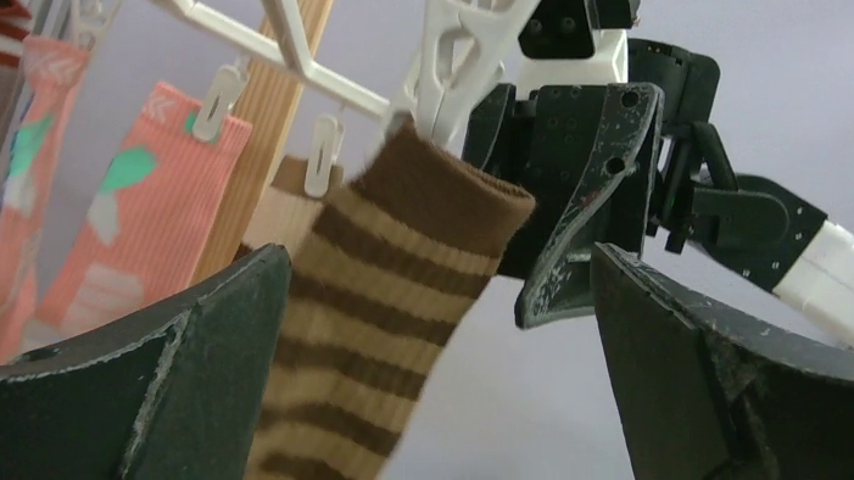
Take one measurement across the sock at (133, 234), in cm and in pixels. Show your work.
Physical size: about 8.0 cm
Edges: (89, 211), (195, 266)
Size in the image = sqrt((195 - 89)^2 + (266 - 211)^2) = 119 px
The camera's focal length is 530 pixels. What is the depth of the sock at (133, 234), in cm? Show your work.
Distance from the camera = focal length * physical size / size in the image = 530 * 8.0 / 119 = 35.6 cm
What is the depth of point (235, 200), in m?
0.412
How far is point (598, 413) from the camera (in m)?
0.689
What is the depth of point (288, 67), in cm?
32.5
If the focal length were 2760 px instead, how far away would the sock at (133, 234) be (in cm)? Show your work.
Distance from the camera = focal length * physical size / size in the image = 2760 * 8.0 / 119 = 185.5 cm
